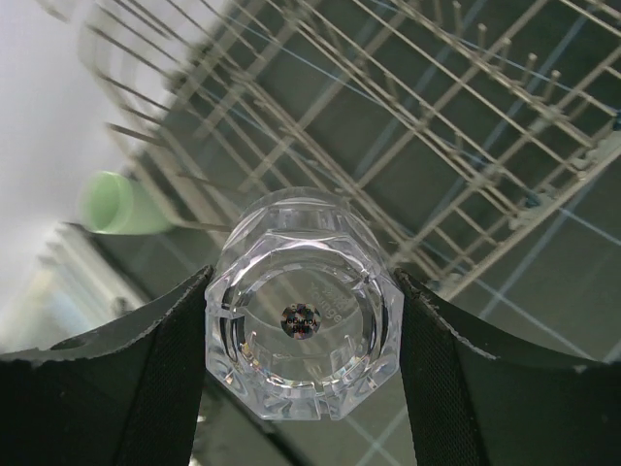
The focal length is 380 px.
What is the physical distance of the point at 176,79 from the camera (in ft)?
1.887

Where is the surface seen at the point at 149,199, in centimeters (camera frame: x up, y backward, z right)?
(4.4, -50.4, -21.6)

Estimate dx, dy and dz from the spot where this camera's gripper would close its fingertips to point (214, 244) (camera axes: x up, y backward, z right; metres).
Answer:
(0.002, -0.391, -0.135)

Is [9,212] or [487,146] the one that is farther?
[9,212]

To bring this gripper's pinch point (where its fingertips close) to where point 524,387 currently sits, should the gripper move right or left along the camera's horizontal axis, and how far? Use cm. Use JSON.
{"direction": "right", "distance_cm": 3.6}

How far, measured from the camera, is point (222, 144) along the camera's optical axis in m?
0.550

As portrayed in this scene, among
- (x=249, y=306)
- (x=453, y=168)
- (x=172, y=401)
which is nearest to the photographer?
(x=172, y=401)

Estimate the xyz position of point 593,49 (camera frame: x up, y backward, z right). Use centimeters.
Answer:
(19.0, -39.0, 29.2)

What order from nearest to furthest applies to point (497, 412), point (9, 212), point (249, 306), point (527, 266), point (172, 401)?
point (497, 412) < point (172, 401) < point (249, 306) < point (527, 266) < point (9, 212)

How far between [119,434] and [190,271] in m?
0.495

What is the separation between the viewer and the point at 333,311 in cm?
12.4

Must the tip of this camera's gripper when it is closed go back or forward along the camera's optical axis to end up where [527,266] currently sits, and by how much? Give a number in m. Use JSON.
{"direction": "forward", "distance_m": 0.244}

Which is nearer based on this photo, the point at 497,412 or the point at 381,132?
the point at 497,412

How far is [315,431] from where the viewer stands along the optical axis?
45.9 centimetres

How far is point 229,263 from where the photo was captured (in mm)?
124

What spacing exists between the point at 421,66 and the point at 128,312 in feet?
1.769

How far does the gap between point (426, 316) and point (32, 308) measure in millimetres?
770

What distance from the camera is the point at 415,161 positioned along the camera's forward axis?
447 millimetres

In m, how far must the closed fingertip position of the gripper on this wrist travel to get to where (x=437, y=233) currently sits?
0.315

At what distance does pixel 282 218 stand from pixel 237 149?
1.396ft

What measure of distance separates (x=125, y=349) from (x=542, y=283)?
1.364 ft

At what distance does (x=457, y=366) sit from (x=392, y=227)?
369mm

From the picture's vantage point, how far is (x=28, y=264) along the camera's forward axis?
0.641 m

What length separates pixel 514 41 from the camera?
418mm

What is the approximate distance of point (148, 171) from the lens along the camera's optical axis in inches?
23.57

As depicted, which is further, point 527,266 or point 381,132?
point 381,132

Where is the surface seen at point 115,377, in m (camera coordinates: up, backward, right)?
(-0.028, -0.072, -0.038)
